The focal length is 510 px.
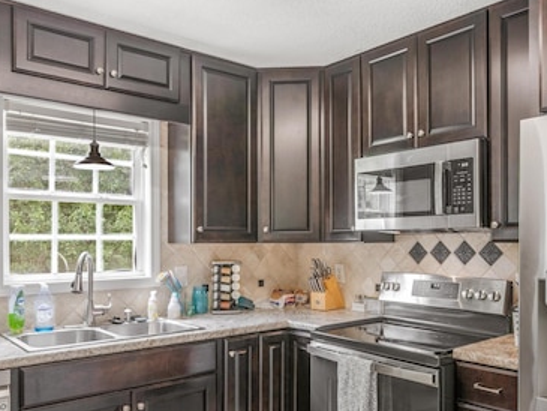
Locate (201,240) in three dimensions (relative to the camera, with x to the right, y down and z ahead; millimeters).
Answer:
(-419, 210, 2916)

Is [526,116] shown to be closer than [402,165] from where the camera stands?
Yes

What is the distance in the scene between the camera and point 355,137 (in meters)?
2.99

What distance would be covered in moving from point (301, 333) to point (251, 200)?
0.87m

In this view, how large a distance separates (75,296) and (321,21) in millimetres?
1914

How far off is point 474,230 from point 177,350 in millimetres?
1556

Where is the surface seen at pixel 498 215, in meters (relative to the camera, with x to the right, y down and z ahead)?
(1.00, 0.05, 2.31)

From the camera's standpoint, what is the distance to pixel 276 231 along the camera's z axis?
3151 mm

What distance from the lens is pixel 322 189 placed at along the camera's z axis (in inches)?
123

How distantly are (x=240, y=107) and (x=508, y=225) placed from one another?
1.66 m

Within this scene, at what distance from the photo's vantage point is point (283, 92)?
3.23 metres

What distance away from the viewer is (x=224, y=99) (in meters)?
3.07

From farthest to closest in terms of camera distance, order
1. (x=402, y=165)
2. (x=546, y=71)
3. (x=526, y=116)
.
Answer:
(x=402, y=165) > (x=526, y=116) > (x=546, y=71)

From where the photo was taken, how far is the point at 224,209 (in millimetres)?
3013

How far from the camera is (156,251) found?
3050 mm

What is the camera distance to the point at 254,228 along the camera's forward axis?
3.13m

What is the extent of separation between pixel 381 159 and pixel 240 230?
0.92m

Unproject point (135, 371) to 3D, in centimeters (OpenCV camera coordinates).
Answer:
(-64, 76, 225)

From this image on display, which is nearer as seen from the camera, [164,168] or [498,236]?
[498,236]

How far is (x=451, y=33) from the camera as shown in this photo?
2553mm

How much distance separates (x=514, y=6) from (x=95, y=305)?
2523mm

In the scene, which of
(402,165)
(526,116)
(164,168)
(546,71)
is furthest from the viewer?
(164,168)
